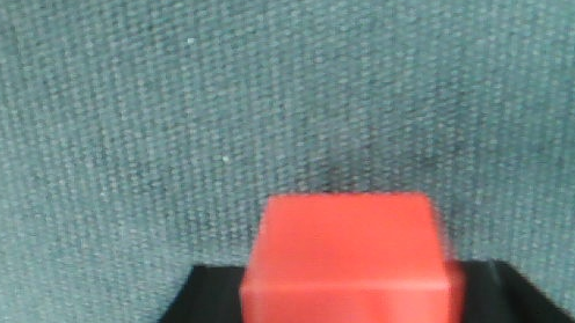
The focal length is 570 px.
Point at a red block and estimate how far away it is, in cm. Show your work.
Position in the image: (354, 292)
Opposite edges: (244, 318), (458, 318)
Size in pixels = 458 − 244 = 214 px
Actual size ≈ 3.3 cm
Depth = focal length × actual size / size in pixels = 570 × 3.3 / 214 = 8.8 cm
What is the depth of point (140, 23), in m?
0.118
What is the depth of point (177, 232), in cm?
13.7
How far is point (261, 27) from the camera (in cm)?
11.9
